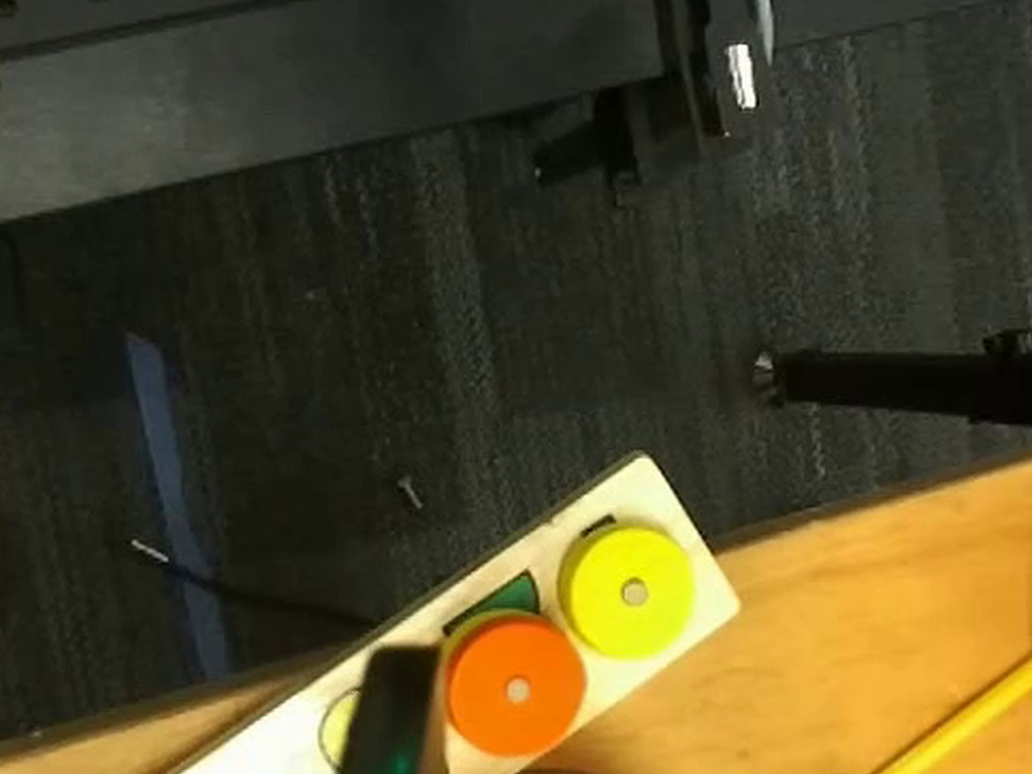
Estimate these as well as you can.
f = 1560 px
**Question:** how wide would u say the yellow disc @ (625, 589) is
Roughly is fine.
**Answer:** 4 cm

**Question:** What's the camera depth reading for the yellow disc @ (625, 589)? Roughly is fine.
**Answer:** 42 cm

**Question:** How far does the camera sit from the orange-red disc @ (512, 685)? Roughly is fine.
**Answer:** 40 cm

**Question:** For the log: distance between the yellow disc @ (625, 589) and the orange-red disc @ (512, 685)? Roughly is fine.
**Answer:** 4 cm

